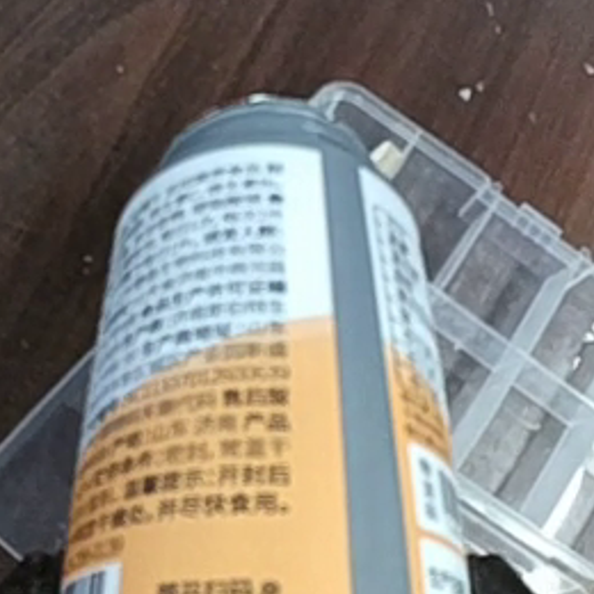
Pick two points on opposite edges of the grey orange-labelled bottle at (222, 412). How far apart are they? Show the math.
Real size ≈ 4.6 cm
Edge pixels: (85, 412), (446, 412)
Size in the image = 446 - 85 = 361 px
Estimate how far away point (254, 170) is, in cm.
11.0
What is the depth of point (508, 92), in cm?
21.0
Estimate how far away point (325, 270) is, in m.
0.097
